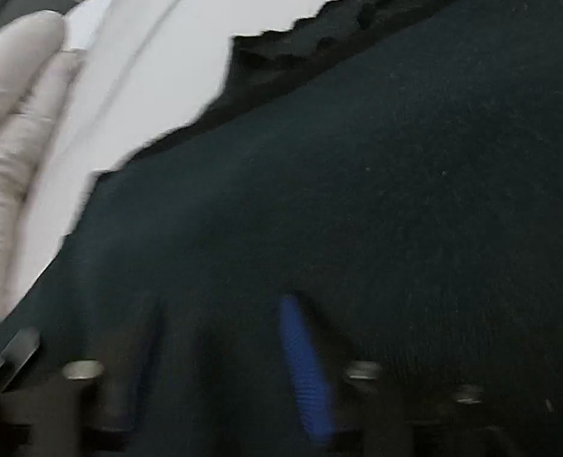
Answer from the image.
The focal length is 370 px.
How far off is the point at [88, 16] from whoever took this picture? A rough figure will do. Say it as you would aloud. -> One hundred one centimetres
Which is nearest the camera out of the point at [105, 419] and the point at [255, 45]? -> The point at [105, 419]
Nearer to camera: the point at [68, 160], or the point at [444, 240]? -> The point at [444, 240]
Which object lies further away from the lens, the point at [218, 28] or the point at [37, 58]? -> The point at [37, 58]
